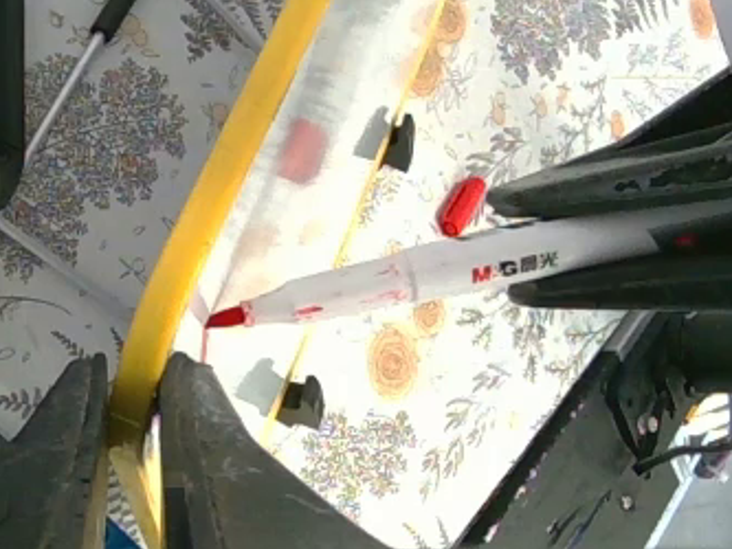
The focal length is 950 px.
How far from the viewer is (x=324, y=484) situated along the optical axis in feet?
1.541

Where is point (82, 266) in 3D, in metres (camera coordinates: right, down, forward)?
(-0.116, -0.003, 0.373)

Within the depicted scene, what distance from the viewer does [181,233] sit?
134 millimetres

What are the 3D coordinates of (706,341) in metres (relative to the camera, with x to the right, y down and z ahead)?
(0.224, 0.045, 0.703)

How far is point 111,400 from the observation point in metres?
0.125

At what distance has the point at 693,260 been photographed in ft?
0.556

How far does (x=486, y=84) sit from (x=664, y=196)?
1.453 feet

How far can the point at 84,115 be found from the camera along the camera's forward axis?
0.379 m

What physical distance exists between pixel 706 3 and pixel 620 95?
0.173m

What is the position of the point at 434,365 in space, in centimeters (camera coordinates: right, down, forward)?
(3.4, 5.0, 53.8)

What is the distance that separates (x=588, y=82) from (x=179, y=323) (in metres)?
0.591

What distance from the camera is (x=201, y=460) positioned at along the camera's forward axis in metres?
0.097

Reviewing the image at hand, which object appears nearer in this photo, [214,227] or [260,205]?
[214,227]

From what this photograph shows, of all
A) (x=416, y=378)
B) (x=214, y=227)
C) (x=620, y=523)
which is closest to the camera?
(x=214, y=227)

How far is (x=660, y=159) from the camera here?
166 mm

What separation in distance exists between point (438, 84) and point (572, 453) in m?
0.246

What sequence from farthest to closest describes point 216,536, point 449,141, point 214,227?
point 449,141 > point 214,227 > point 216,536

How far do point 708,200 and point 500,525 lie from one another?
437mm

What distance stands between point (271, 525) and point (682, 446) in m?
0.682

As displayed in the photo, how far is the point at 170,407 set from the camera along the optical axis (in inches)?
4.49

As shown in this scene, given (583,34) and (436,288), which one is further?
(583,34)

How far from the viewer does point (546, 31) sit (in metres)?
0.648
